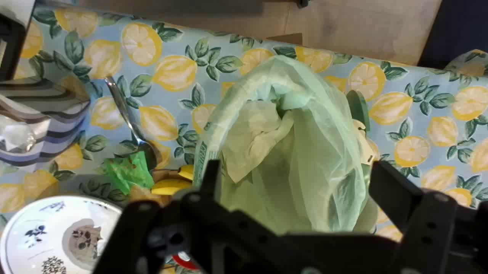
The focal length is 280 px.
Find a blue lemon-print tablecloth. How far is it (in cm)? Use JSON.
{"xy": [425, 158], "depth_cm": 62.5}
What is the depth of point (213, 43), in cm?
54.0
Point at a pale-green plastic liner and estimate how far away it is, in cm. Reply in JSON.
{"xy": [327, 167], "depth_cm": 39.0}
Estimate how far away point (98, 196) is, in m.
0.636
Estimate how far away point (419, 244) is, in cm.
8.2
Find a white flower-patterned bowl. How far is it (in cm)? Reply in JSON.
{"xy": [24, 215], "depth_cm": 57.9}
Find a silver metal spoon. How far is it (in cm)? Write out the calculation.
Position in the image: (124, 107)
Opposite edges: (107, 76), (156, 165)
Size in pixels = sqrt((156 - 107)^2 + (165 - 76)^2) = 102 px
Physical size: about 20.2 cm
Depth = focal length * physical size / size in pixels = 280 * 20.2 / 102 = 55.5 cm
